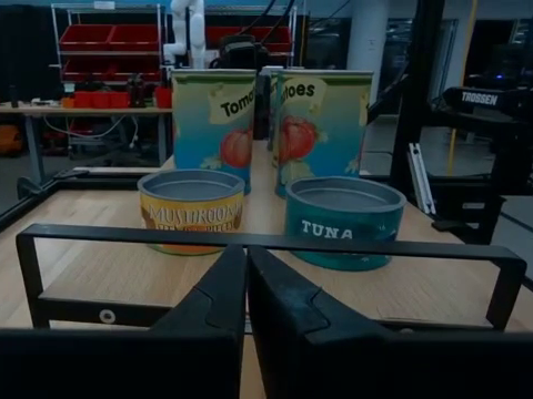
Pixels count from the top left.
The sideways and vertical offset from the gripper's axis to the can located at (x=212, y=94) is 1.5 centimeters left and 4.0 centimeters up.
Along the gripper's pointing direction, the can located at (x=212, y=94) lies ahead of the fingertips by 17.7 centimeters.
